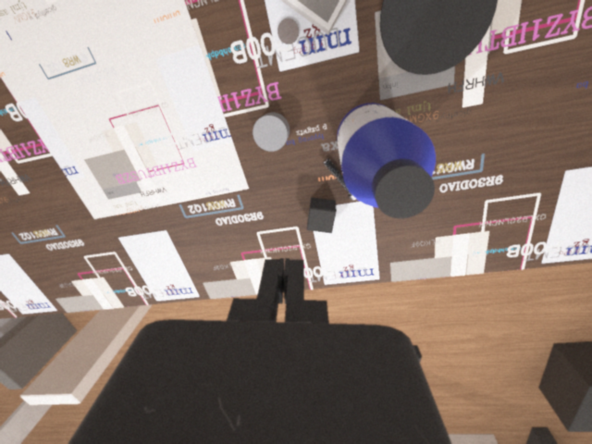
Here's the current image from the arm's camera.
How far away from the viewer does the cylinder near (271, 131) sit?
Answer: Its depth is about 0.255 metres.
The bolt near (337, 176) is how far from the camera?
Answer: About 0.281 metres from the camera.
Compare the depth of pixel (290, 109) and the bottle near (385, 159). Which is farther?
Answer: The more distant is pixel (290, 109).
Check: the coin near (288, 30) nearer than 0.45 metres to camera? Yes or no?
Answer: Yes.
